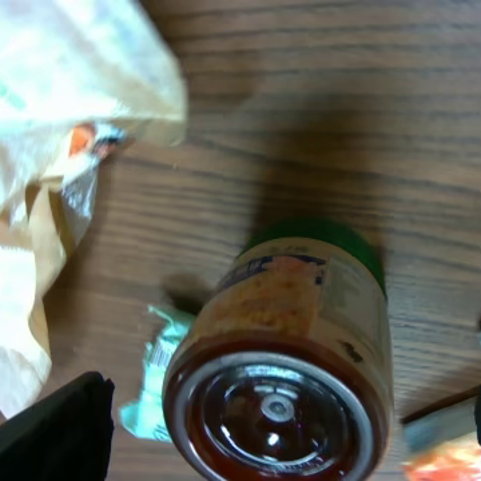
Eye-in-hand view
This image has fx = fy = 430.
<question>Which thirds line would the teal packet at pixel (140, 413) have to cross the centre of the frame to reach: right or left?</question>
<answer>right</answer>
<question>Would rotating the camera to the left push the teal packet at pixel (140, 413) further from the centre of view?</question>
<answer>no</answer>
